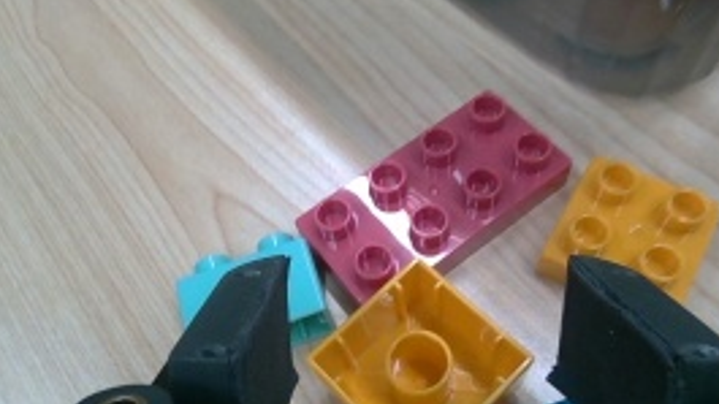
If the camera image is displayed rotated a half-turn, which side, left or right, would the light teal brick near (305, 288) be on relative to the orange studded brick near (630, 226)?
Answer: right
If the light teal brick near (305, 288) tows the orange studded brick near (630, 226) behind it, which way is the pair heading in the image, right or left?
Answer: left
If the picture loses rows of pixels from its bottom, does the light teal brick near (305, 288) outlast the orange studded brick near (630, 226)?
Answer: no
If you convert top-origin pixel y to y-up coordinates using y' = height - y, which has the smaller y', the light teal brick near (305, 288) or the orange studded brick near (630, 226)?
Answer: the light teal brick
